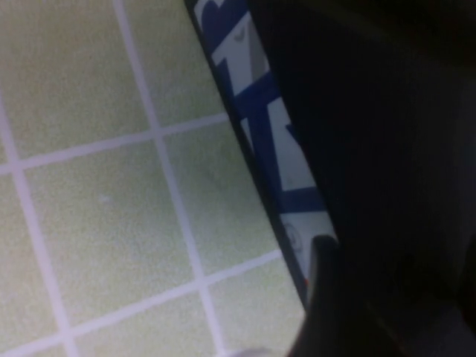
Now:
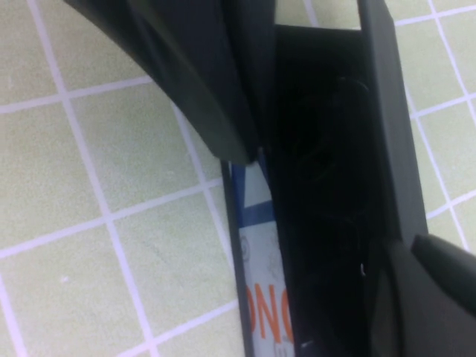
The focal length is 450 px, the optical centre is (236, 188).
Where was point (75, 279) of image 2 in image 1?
[117, 200]
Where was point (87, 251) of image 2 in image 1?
[131, 168]
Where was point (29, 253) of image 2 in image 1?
[63, 164]
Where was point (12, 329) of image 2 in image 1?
[40, 252]
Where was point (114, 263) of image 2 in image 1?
[162, 186]
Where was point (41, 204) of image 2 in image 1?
[78, 107]
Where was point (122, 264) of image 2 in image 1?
[171, 188]
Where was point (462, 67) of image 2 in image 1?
out of view
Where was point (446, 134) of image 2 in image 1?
out of view
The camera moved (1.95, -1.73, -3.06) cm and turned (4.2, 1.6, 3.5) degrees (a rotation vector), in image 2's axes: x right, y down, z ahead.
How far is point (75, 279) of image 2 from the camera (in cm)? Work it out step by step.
Match in image 1: (117, 200)
Lens distortion: small
Without the rotation = (117, 200) rotated by (-4.2, -1.6, -3.5) degrees = (105, 241)
Disparity in y = 241 - 279 = -38 px
Pixels from centre = 241 - 188 = 53 px
Depth = (focal length × move down - pixels from centre × move ahead) / disparity = (450 × (-1.73) - 53 × (-3.06)) / (-38) = (-778.5 - (-162.18)) / (-38) = -616.32 / (-38) = 16.2 cm
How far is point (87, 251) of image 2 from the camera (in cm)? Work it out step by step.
Match in image 1: (131, 168)
Lens distortion: small
Without the rotation = (131, 168) rotated by (-4.2, -1.6, -3.5) degrees = (118, 208)
Disparity in y = 208 - 251 = -43 px
Pixels from centre = 208 - 188 = 20 px
Depth = (focal length × move down - pixels from centre × move ahead) / disparity = (450 × (-1.73) - 20 × (-3.06)) / (-43) = (-778.5 - (-61.2)) / (-43) = -717.3 / (-43) = 16.7 cm
